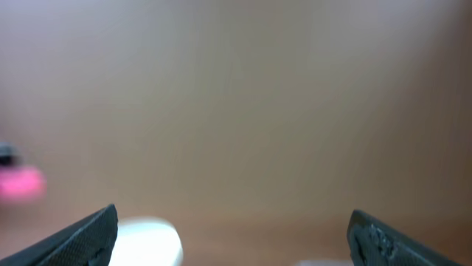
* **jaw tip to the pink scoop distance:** 15.6 inches
